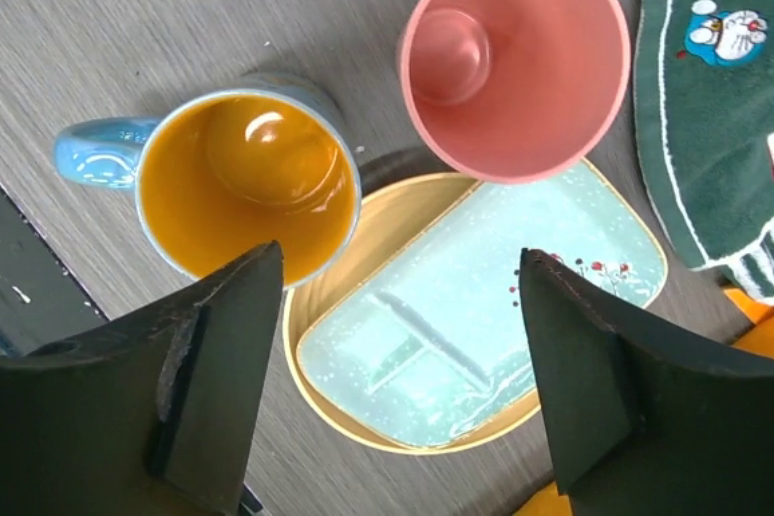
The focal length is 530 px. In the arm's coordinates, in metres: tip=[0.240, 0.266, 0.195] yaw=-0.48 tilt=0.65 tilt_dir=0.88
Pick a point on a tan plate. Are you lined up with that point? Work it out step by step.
Tan plate: pixel (399, 211)
Going straight down, the gripper lands at: (357, 152)
Offset right in the image ~ 0.025 m
Offset up in the image ~ -0.034 m
Image right, in the arm's axes = (cos(yaw), sin(yaw)) = (cos(-0.48), sin(-0.48)) = (0.887, -0.462)
Image up, in the arm's axes = (-sin(yaw), cos(yaw)) = (0.462, 0.887)
Move = offset right * image right + offset up * image up = 0.025 * (0.887, -0.462) + (-0.034) * (0.462, 0.887) = (0.006, -0.042) m
New position = tip + move = (0.240, 0.266) + (0.006, -0.042) = (0.246, 0.224) m
Distance to move = sqrt(0.006**2 + (-0.042)**2) = 0.042 m
Lined up (within 0.02 m)? 0.042 >= 0.02, so no
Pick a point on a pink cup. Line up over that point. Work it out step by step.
Pink cup: pixel (516, 46)
Going straight down, the gripper lands at: (357, 152)
Offset right in the image ~ 0.083 m
Offset up in the image ~ 0.064 m
Image right, in the arm's axes = (cos(yaw), sin(yaw)) = (cos(-0.48), sin(-0.48)) = (0.887, -0.462)
Image up, in the arm's axes = (-sin(yaw), cos(yaw)) = (0.462, 0.887)
Move = offset right * image right + offset up * image up = 0.083 * (0.887, -0.462) + 0.064 * (0.462, 0.887) = (0.103, 0.018) m
New position = tip + move = (0.240, 0.266) + (0.103, 0.018) = (0.343, 0.284) m
Distance to move = sqrt(0.103**2 + 0.018**2) = 0.105 m
Already lined up (within 0.02 m)? 0.105 >= 0.02, so no
